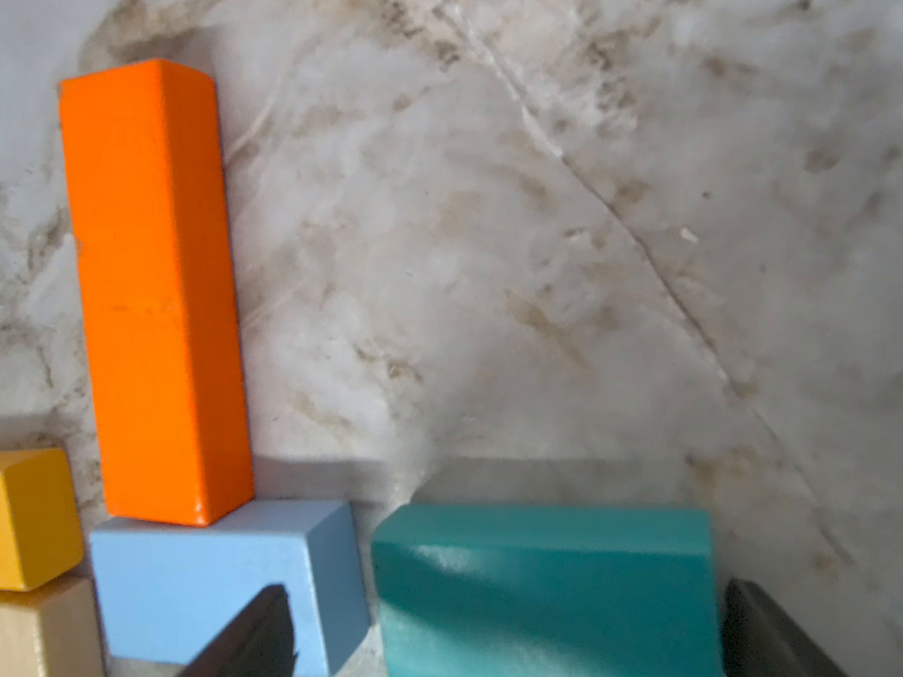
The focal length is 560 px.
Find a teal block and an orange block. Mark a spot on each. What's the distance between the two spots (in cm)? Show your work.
Teal block: pixel (547, 607), depth: about 9.1 cm
Orange block: pixel (139, 119), depth: about 11.0 cm
Difference in the image plane: about 11.3 cm
Depth difference = 11.0 - 9.1 = 1.9 cm
Distance = sqrt(difference in the image plane^2 + depth difference^2) = sqrt(11.3^2 + 1.9^2) = 11.5 cm
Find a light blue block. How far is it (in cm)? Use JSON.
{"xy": [178, 577], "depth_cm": 11.7}
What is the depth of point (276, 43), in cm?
11.5
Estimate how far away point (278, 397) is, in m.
0.124
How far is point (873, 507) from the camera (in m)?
0.090
